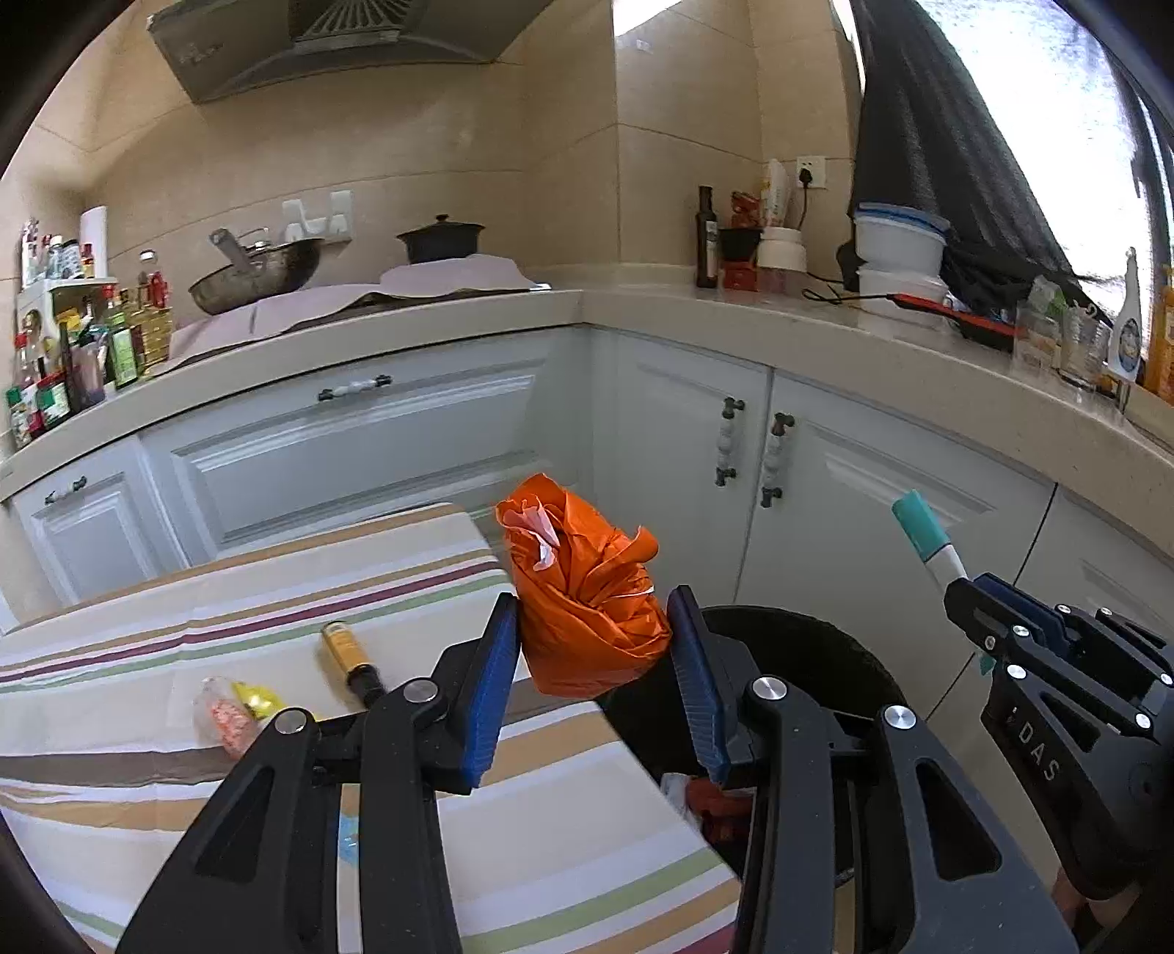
What depth would a depth sensor at the camera report for the orange bag @ <593, 621>? Round it. Tell me briefly.
Approximately 11 centimeters.
Can the hand, opened 6 centimeters, get around the orange bag @ <593, 621>? Reply YES or NO.
YES
Give me a length estimate for the orange bag @ <593, 621>. Round it. Answer in a sentence.
That's around 5 centimeters.
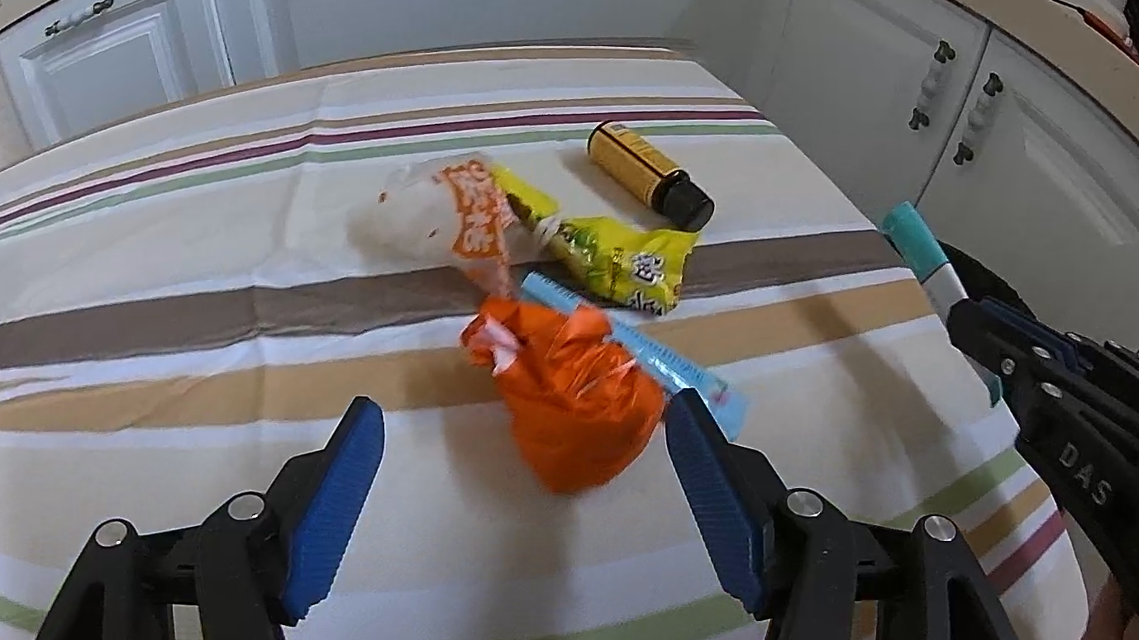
What depth would a depth sensor at the camera report for the yellow wrapper @ <633, 267>? Round it. Tell me briefly.
Approximately 18 centimeters.
